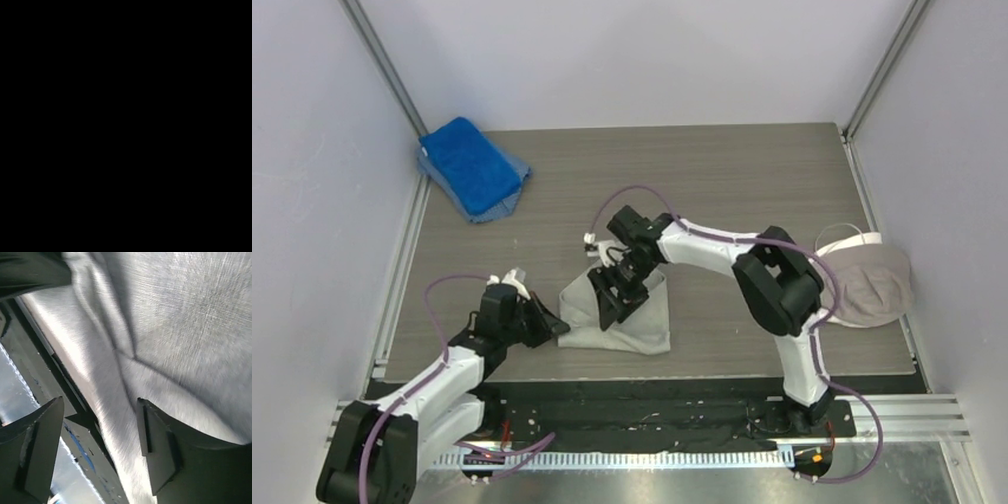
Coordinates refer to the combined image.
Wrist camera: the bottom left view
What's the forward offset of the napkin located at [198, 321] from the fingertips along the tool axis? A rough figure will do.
Roughly 2 centimeters.
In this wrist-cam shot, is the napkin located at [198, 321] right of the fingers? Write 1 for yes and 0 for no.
1
